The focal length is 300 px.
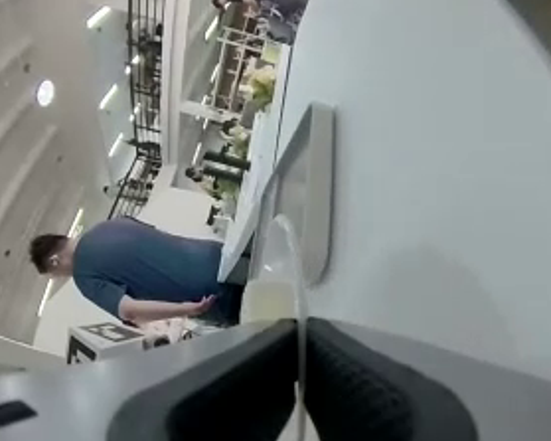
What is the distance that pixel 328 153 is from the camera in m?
0.330

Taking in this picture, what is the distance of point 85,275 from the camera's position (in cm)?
117.4

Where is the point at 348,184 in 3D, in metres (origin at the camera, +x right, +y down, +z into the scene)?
(0.068, -0.032, 0.271)

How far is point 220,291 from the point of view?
1.281m

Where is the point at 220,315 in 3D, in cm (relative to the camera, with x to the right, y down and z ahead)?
(-23.8, 40.9, 127.9)

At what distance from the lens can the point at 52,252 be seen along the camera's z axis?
1221mm

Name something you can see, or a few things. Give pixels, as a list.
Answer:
- plate (291, 264)

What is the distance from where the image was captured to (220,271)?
1273 mm

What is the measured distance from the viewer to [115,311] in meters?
1.140

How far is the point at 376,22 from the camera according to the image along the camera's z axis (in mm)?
269

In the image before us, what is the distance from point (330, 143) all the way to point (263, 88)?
83.2cm

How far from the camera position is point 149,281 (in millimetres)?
1221
